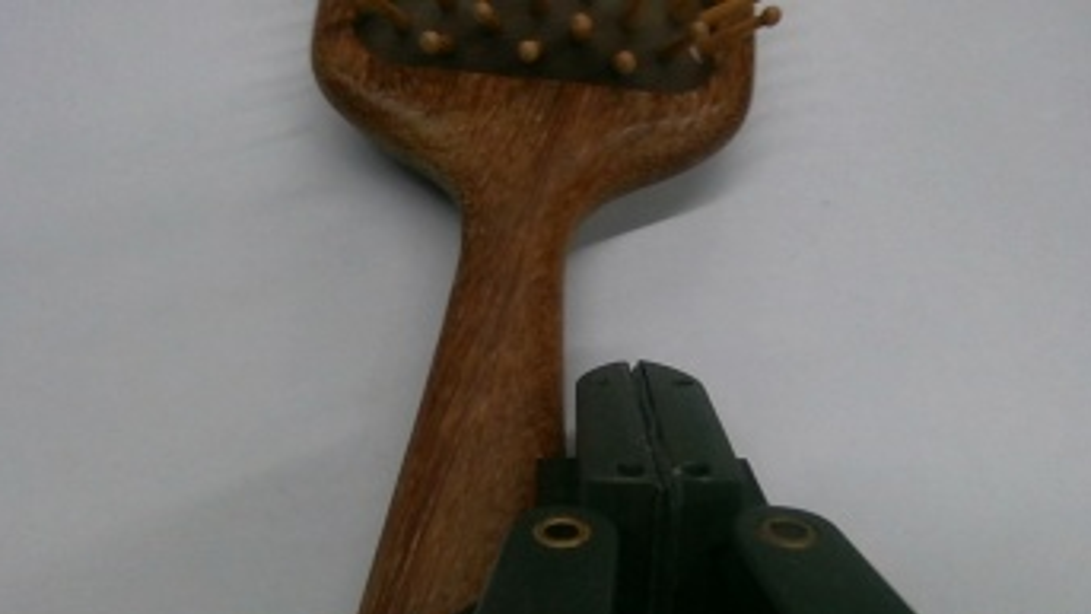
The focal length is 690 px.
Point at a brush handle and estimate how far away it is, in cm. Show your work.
Position in the image: (491, 411)
Edges: (421, 405), (560, 440)
Size in the image = √((560 - 421)² + (440 - 405)²) = 143 px
Physical size ≈ 1.9 cm
Depth = focal length · physical size / size in the image = 690 · 1.9 / 143 = 9.2 cm
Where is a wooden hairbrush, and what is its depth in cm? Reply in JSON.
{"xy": [551, 103], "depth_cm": 10.7}
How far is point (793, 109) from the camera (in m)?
0.142
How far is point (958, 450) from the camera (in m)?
0.116
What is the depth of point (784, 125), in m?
0.141
